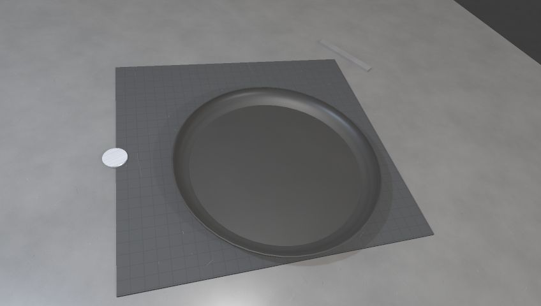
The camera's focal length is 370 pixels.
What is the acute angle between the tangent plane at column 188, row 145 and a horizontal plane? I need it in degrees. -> Approximately 24 deg.
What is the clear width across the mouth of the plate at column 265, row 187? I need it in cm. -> Approximately 23.1 centimetres.
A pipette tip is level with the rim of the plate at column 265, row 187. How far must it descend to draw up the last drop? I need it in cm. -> Approximately 1.5 centimetres.
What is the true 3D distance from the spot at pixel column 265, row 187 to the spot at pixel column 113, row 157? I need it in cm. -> Approximately 16.7 centimetres.
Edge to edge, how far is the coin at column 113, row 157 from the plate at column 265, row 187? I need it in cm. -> Approximately 5.1 centimetres.
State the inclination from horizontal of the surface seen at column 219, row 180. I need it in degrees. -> Approximately 0 deg.
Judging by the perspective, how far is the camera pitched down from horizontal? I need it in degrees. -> Approximately 50 deg.
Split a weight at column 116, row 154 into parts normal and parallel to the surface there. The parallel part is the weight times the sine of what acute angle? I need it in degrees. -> Approximately 0 deg.
